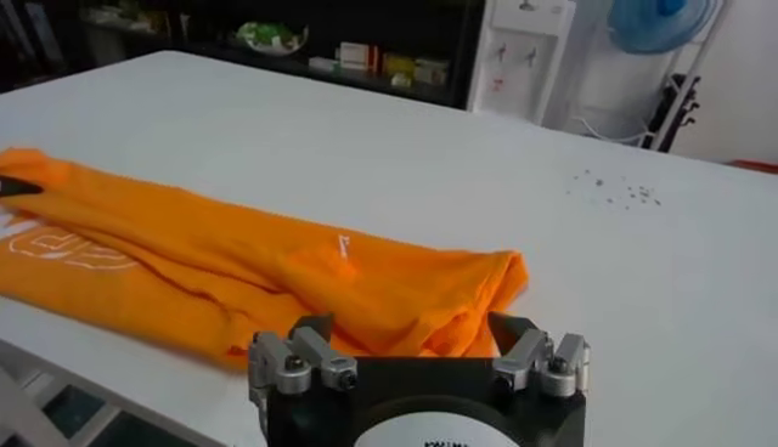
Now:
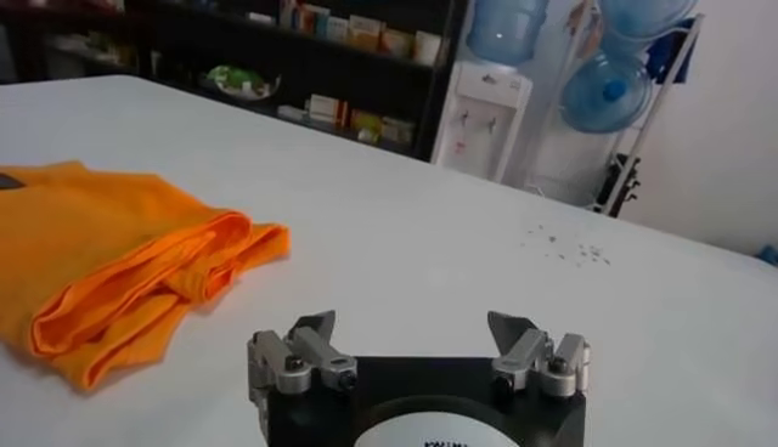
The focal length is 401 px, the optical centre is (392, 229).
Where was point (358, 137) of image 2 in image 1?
[390, 84]
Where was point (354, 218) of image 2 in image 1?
[401, 177]
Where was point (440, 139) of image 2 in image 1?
[477, 78]
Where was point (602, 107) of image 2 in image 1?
[656, 24]
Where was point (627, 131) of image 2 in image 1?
[686, 47]
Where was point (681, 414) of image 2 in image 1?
[728, 350]
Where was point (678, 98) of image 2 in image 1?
[752, 0]
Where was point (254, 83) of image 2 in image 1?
[283, 37]
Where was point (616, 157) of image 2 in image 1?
[672, 78]
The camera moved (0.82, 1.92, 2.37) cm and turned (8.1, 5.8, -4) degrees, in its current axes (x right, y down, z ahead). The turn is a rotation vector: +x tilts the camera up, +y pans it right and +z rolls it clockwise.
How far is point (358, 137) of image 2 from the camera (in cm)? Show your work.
Same point in image 1: (390, 84)
Lens distortion: small
Corrected for the turn = (390, 84) rotated by (-8.1, -5.8, 4) degrees = (358, 144)
Shift in y = 144 - 137 = 7 px, too small to triangulate
Depth by eye ≈ 182.6 cm
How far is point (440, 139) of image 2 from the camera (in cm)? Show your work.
Same point in image 1: (477, 78)
Lens distortion: small
Corrected for the turn = (477, 78) rotated by (-8.1, -5.8, 4) degrees = (441, 146)
Shift in y = 146 - 139 = 7 px, too small to triangulate
Depth by eye ≈ 160.4 cm
